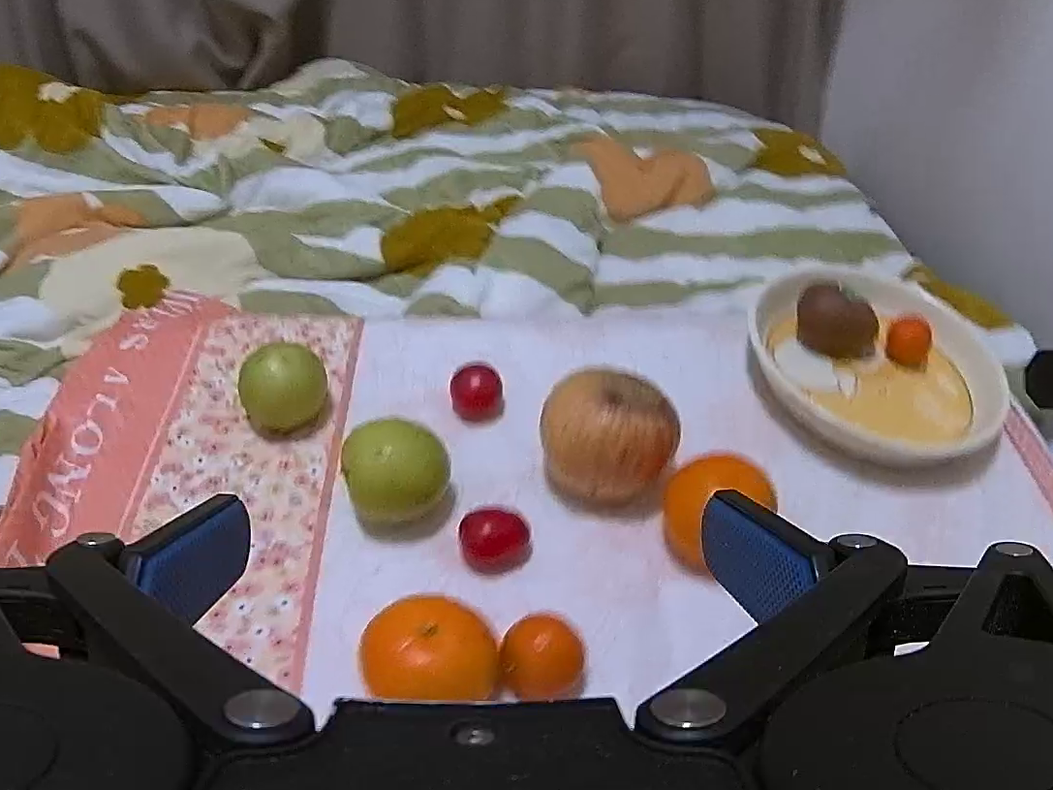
Question: A speaker who always confuses left and right asks for 'the left one' of the red cherry tomato at [494, 538] and the green fruit at [284, 385] in this picture. Which do they actually want, the green fruit at [284, 385] or the red cherry tomato at [494, 538]?
Answer: the red cherry tomato

Question: Judging sizes from this photo as if everything were the same distance away, would you overestimate or underestimate the size of the larger orange at [424, 647] relative to the green fruit at [284, 385]?
Answer: overestimate

Question: When shrinking the frame from the right edge only, which survives the crop longest, the red cherry tomato at [494, 538] or the green fruit at [284, 385]?
Answer: the green fruit

Question: Suppose the picture is drawn on a screen starting at its bottom row. Which shows up first, the green fruit at [284, 385] or the larger orange at [424, 647]?
Answer: the larger orange

Question: Dragging both straight at the camera, does the larger orange at [424, 647] reach it after the green fruit at [284, 385]?
Answer: no

